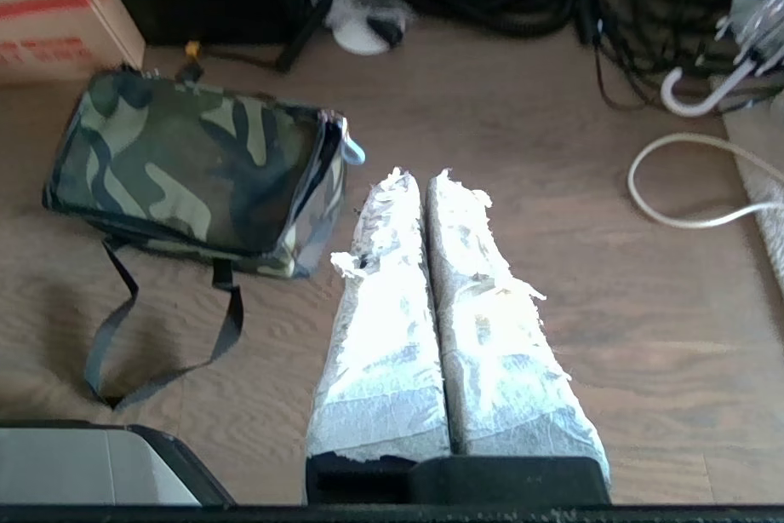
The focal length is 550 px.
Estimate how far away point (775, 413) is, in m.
0.641
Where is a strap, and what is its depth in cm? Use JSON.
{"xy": [230, 333], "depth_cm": 66.5}
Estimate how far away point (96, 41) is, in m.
0.829
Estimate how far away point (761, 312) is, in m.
0.682
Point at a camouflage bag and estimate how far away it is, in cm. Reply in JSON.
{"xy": [199, 169], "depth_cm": 63.0}
